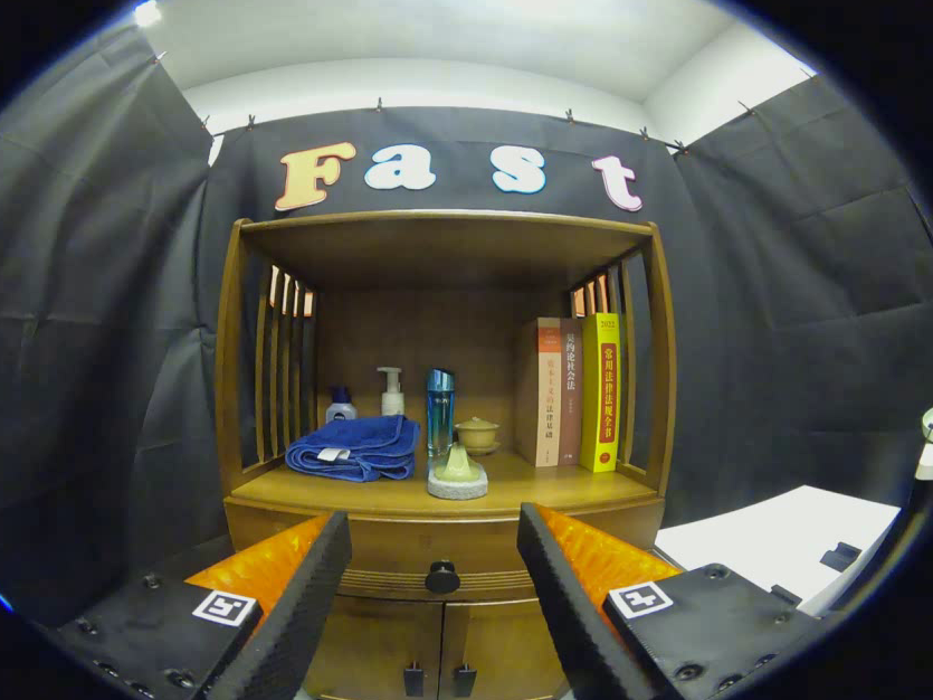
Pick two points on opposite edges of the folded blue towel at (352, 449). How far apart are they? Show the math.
Actual size: about 20.1 cm
Opposite edges: (284, 454), (415, 446)
Size in the image = sqrt((415 - 284)^2 + (454 - 446)^2) = 131 px
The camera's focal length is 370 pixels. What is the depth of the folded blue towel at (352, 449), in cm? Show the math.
Depth = focal length * actual size / size in the image = 370 * 20.1 / 131 = 56.8 cm
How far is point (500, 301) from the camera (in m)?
0.765
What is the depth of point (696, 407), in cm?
95.4
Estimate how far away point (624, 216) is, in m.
1.052
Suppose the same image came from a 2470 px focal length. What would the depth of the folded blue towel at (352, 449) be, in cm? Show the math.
Depth = focal length * actual size / size in the image = 2470 * 20.1 / 131 = 379.0 cm
